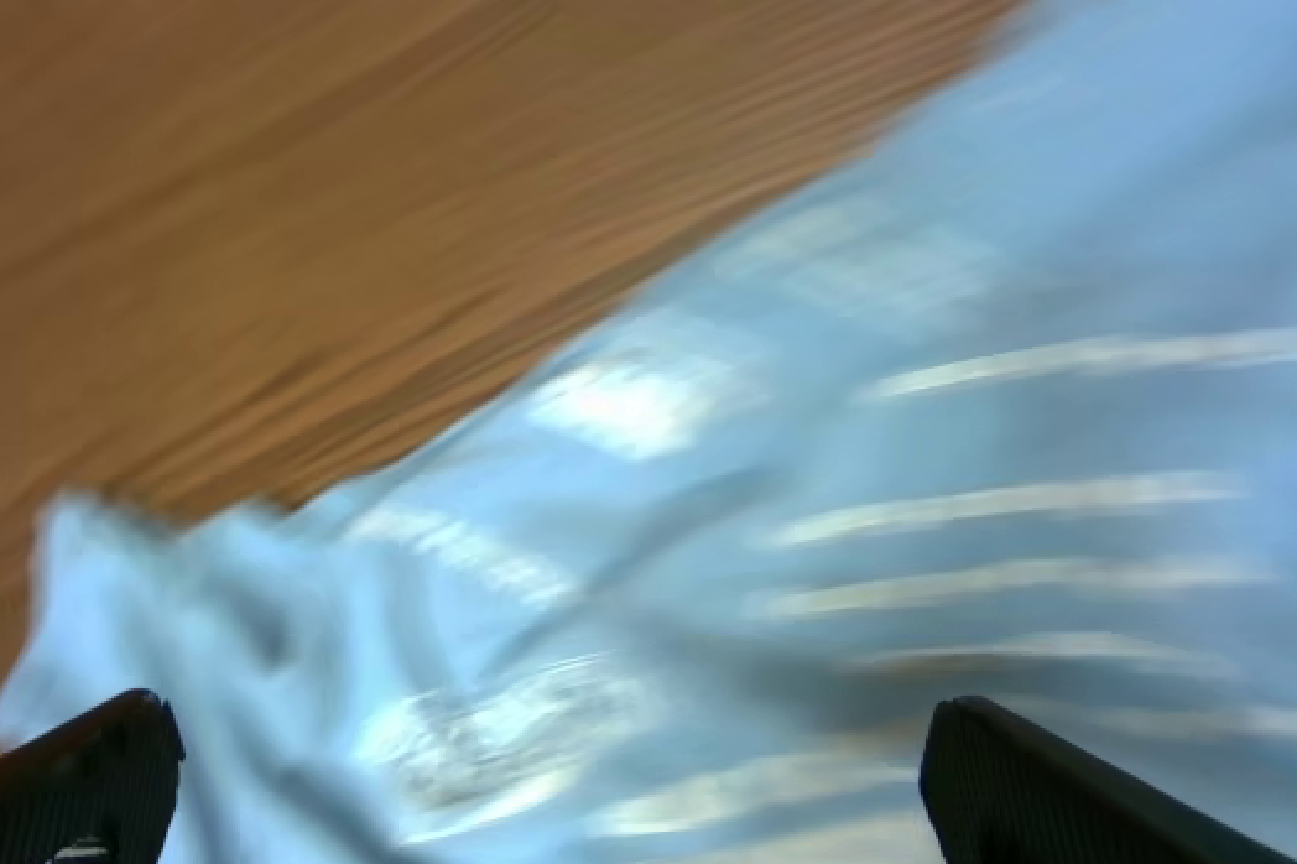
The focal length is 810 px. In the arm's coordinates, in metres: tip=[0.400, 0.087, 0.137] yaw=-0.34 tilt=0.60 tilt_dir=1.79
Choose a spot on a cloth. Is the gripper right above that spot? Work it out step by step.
Cloth: pixel (929, 466)
Where the gripper would land: (725, 600)
Offset right in the picture ≈ 0.055 m
Offset up in the picture ≈ 0.037 m
Picture right, in the arm's axes = (cos(yaw), sin(yaw)) = (cos(-0.34), sin(-0.34)) = (0.943, -0.333)
Picture up, in the arm's axes = (-sin(yaw), cos(yaw)) = (0.333, 0.943)
Move = offset right × picture right + offset up × picture up = 0.055 × (0.943, -0.333) + 0.037 × (0.333, 0.943) = (0.064, 0.017) m
Target = tip + move = (0.400, 0.087) + (0.064, 0.017) = (0.464, 0.104) m
Length of the move = √(0.064² + 0.017²) = 0.066 m
Lined up (within 0.02 m)? 0.066 ≥ 0.02, so no
